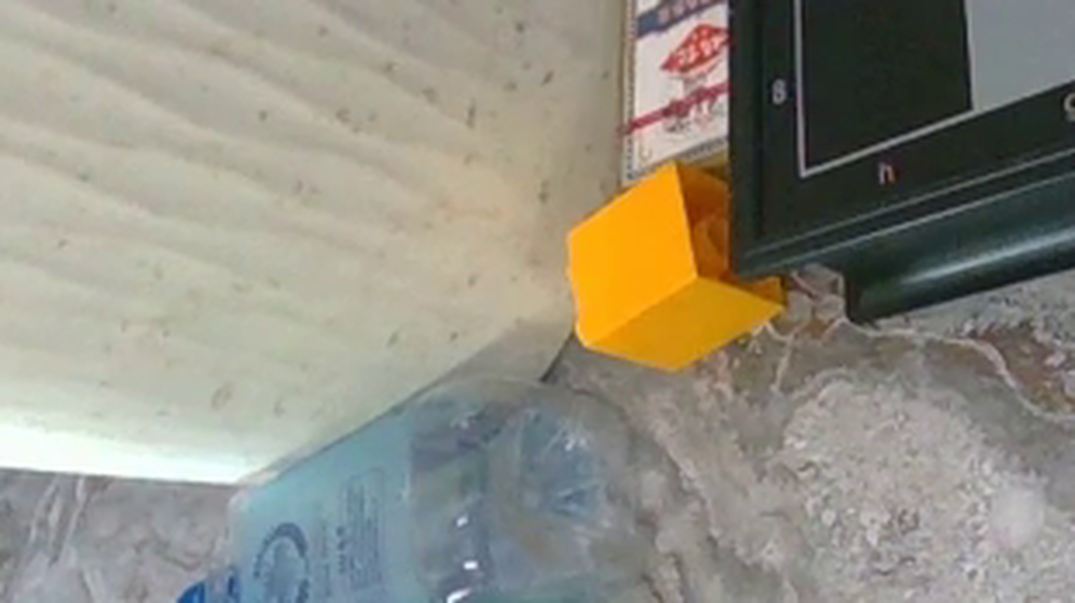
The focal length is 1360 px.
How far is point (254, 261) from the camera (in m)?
0.30
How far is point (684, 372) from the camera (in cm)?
34.0
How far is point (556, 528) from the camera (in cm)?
31.8
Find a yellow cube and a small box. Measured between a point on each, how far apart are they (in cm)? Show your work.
Yellow cube: pixel (671, 268), depth ≈ 30.6 cm
Small box: pixel (681, 50), depth ≈ 33.8 cm
Offset across the image ≈ 5.7 cm
Depth offset = 33.8 - 30.6 = 3.2 cm
Straight-line distance = √(offset across the image² + depth offset²) = √(5.7² + 3.2²) = 6.5 cm
